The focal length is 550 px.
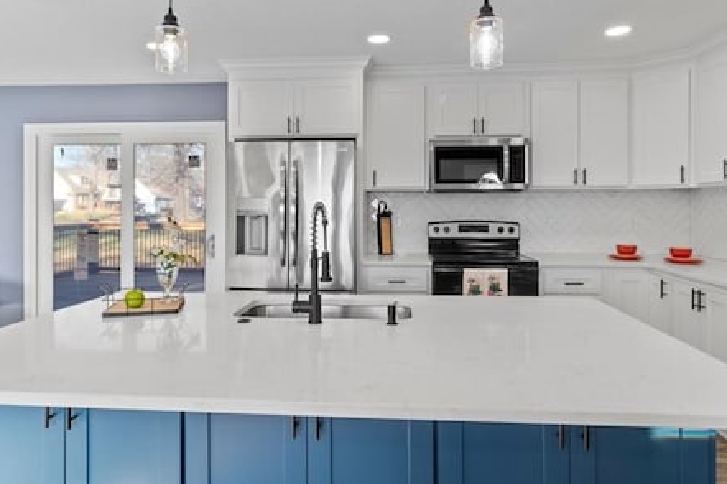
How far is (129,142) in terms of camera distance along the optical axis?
472 cm

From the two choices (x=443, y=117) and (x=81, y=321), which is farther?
(x=443, y=117)

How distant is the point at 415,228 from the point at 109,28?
2.68 meters

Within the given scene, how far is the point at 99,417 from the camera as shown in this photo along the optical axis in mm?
1532

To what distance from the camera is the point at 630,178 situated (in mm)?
4168

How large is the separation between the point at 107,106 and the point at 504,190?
3.44m

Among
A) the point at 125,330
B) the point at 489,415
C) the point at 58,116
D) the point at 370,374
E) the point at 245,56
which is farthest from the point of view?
the point at 58,116

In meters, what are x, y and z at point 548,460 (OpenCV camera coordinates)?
(0.48, 0.57, 1.44)

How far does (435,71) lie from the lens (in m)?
4.20

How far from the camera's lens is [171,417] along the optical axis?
4.97 ft

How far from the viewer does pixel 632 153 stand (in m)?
4.15

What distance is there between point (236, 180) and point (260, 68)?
86 centimetres

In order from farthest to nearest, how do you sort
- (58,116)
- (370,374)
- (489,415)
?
(58,116) > (370,374) > (489,415)

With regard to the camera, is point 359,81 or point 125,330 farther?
point 359,81

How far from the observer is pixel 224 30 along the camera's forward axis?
10.9 ft

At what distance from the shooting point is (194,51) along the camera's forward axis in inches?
149

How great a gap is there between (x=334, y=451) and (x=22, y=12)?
306cm

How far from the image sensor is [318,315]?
2.04 m

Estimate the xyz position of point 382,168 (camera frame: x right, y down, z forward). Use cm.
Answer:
(15, -58, 429)

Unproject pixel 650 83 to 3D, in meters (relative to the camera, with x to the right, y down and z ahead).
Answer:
(2.12, -1.18, 4.02)

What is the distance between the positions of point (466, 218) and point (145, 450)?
347cm

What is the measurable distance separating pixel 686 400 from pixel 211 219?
406 centimetres
